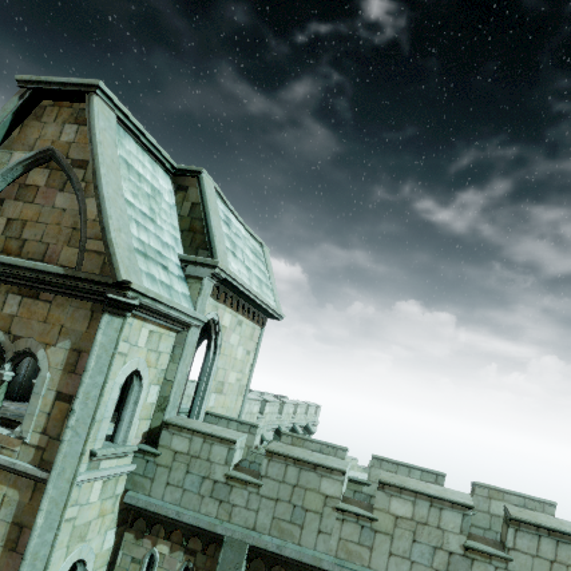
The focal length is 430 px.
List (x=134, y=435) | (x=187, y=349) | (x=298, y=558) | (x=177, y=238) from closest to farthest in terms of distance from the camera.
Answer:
(x=298, y=558), (x=134, y=435), (x=187, y=349), (x=177, y=238)

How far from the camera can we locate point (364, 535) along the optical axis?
9.00 metres

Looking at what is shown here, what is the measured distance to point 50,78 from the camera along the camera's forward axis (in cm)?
1098

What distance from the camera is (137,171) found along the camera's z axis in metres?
11.8

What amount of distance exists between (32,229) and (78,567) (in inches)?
316

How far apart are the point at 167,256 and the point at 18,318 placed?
3.73m

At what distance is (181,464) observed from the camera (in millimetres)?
10598

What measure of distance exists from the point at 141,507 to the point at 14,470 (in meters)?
2.99

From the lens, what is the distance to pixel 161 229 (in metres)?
12.1

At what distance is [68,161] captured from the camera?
10814 millimetres

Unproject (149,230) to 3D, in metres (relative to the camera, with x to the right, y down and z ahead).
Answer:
(-3.45, -1.35, 11.43)

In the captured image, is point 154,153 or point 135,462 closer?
point 135,462

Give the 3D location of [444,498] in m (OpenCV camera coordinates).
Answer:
(3.47, 4.65, 8.75)

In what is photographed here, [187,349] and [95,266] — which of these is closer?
[95,266]

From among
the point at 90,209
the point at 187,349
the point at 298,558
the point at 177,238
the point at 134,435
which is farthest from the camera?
the point at 177,238

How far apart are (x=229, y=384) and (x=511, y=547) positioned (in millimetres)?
10411

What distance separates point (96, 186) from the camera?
9.91 meters

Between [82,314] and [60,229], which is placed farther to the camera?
[60,229]

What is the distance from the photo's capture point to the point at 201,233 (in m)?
13.0

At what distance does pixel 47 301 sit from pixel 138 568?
6835mm

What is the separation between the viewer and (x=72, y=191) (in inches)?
430

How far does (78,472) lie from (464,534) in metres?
8.22

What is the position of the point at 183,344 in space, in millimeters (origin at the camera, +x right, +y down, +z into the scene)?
(-2750, 1669, 11909)
